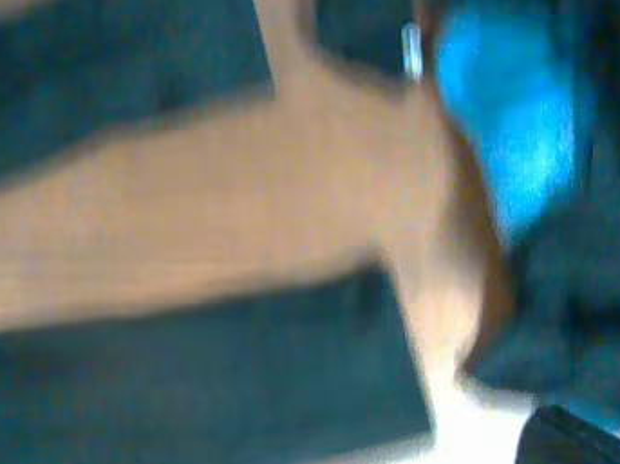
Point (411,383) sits 18.0 inches from the camera.
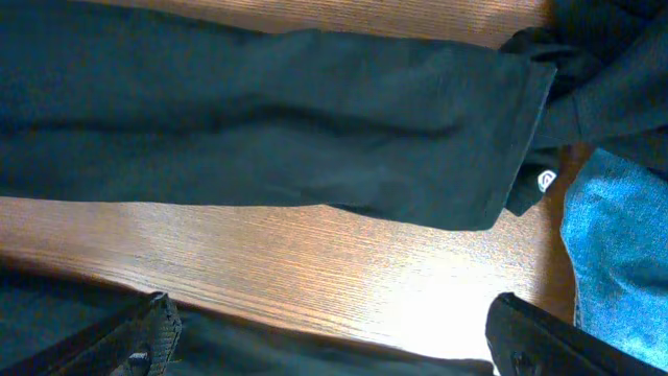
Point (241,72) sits 10.0 inches from the camera.
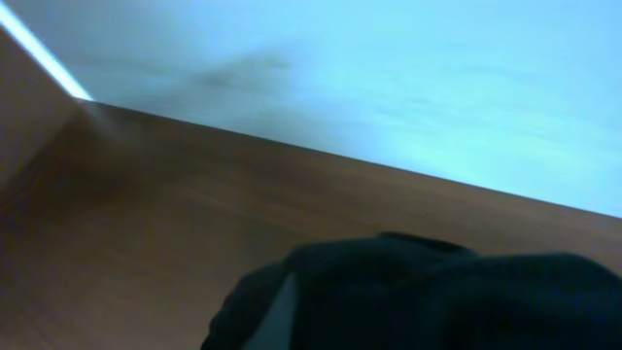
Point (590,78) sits 11.7 inches from the camera.
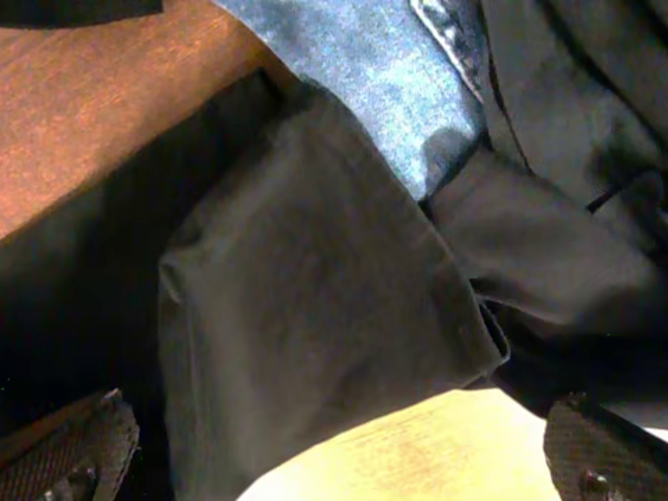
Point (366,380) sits 8.3 inches from the camera.
